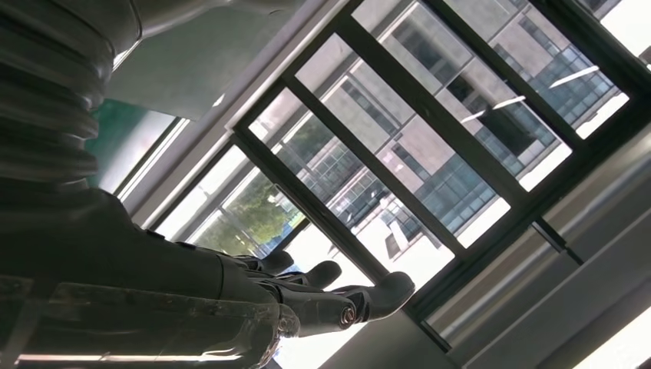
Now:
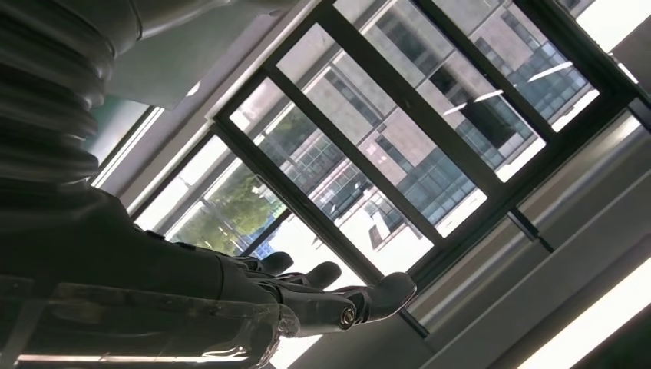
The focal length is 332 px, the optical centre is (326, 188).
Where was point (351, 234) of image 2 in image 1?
[368, 242]
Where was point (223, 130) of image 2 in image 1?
[242, 140]
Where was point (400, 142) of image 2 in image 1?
[417, 150]
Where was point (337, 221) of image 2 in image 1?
[353, 230]
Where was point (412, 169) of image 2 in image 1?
[429, 178]
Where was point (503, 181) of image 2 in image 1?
[527, 188]
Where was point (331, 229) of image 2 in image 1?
[348, 237]
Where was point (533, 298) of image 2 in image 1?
[561, 311]
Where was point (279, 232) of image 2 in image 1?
[295, 241]
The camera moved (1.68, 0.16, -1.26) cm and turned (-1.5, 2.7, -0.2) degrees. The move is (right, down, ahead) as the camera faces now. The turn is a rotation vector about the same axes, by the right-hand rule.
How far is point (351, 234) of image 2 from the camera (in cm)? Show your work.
Match in image 1: (368, 242)
Lens distortion: small
Without the rotation = (368, 242) rotated by (1.5, -2.7, 0.2) degrees = (352, 233)
Disparity in x = 352 - 351 = 1 px, too small to triangulate
Estimated depth ~ 309.5 cm
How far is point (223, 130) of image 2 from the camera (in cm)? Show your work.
Match in image 1: (242, 140)
Lens distortion: small
Without the rotation = (242, 140) rotated by (1.5, -2.7, 0.2) degrees = (225, 130)
Disparity in x = 225 - 223 = 2 px, too small to triangulate
Estimated depth ~ 307.0 cm
